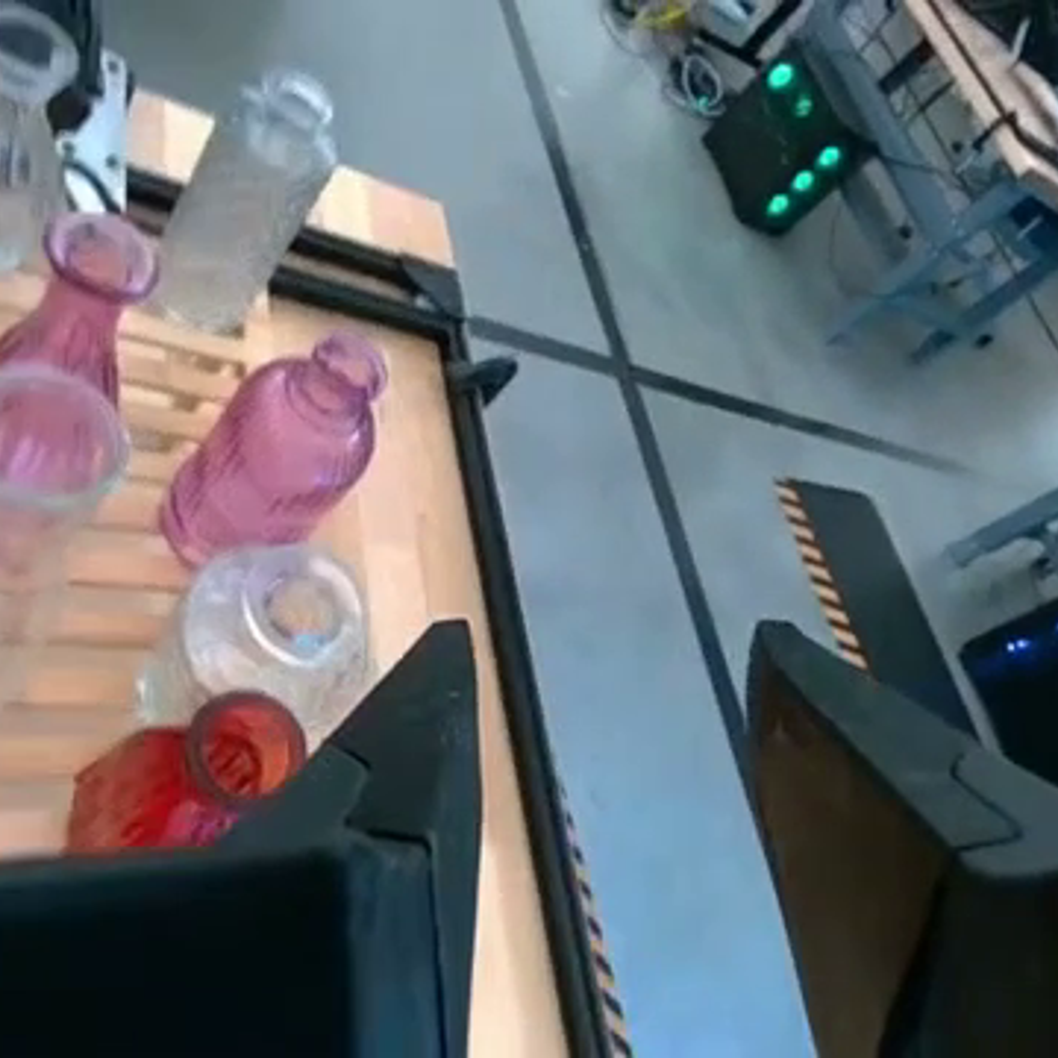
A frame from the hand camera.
Switching this landscape shot to portrait by rotating it 90 degrees to the right, is the pink vase at <280, 456> above or below the small vase at <98, 251>? Format: JSON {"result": "below"}
If something is placed just right of the small vase at <98, 251> in the picture, is it on the side of the small vase at <98, 251> that faces the pink vase at <280, 456>? Format: JSON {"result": "yes"}
If the right half of the photo were blacked out, could you still see the red vase at <216, 753>? Format: JSON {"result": "yes"}
